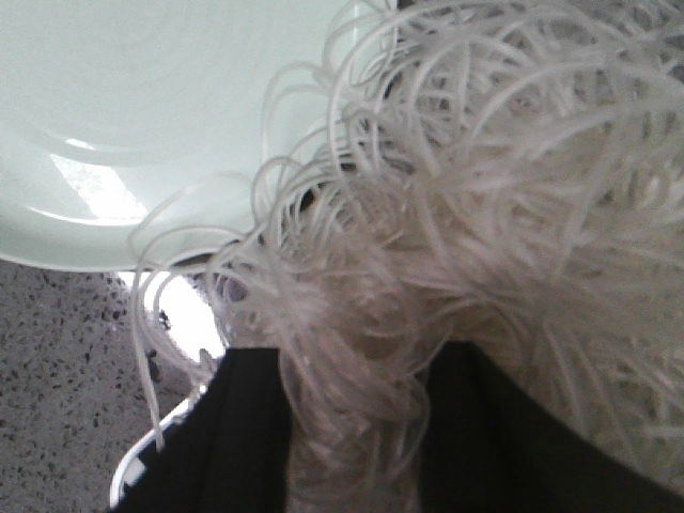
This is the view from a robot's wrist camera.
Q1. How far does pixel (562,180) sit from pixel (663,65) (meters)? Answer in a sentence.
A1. The actual distance between pixel (663,65) and pixel (562,180) is close to 0.104 m.

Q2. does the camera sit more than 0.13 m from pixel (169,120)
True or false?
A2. True

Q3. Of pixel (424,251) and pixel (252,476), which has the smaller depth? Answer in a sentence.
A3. Of pixel (424,251) and pixel (252,476), the lower depth value goes to pixel (252,476).

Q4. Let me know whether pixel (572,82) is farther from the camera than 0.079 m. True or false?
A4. True

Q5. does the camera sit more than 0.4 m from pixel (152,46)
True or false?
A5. False

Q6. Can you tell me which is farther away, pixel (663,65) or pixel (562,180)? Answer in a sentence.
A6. Of pixel (663,65) and pixel (562,180), the one farther from the camera is pixel (663,65).

